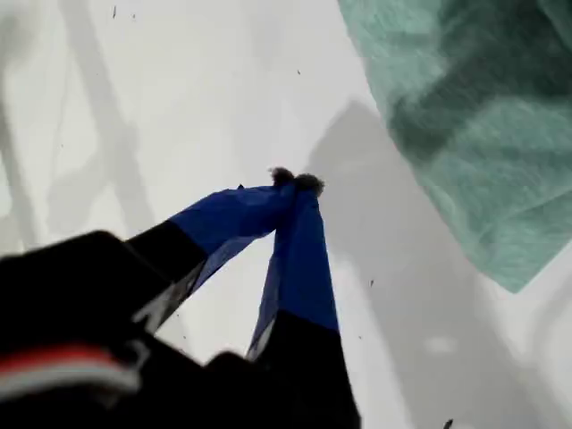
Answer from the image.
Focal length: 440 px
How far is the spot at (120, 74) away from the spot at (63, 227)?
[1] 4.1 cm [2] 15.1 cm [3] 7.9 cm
[2]
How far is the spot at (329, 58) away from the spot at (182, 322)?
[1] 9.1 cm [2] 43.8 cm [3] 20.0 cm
[3]
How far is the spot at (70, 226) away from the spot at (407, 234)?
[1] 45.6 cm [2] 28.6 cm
[2]
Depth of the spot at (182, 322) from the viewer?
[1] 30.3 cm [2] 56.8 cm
[1]
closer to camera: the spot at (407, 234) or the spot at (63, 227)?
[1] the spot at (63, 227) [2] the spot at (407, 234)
[2]
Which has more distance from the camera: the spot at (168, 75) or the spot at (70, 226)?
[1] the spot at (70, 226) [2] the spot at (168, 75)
[1]
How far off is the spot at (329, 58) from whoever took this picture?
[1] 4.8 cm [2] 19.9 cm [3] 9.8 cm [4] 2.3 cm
[2]
